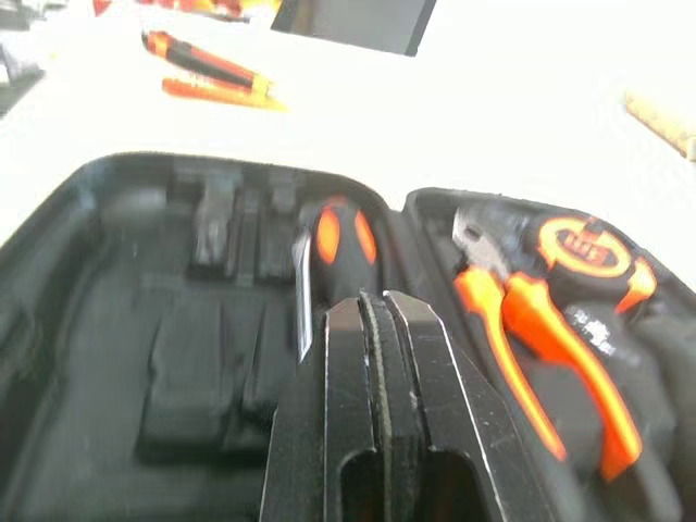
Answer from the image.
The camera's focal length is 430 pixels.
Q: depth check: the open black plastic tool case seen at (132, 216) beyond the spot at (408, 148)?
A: No.
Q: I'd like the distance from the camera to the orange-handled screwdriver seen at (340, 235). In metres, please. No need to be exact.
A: Looks like 0.19 m.
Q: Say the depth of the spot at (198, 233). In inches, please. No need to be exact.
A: I'd estimate 7 in.
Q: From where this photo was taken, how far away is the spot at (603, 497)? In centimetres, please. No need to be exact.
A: I'd say 14 cm.
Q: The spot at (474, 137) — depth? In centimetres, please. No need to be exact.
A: 41 cm or so.
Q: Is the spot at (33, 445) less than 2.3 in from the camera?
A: No.
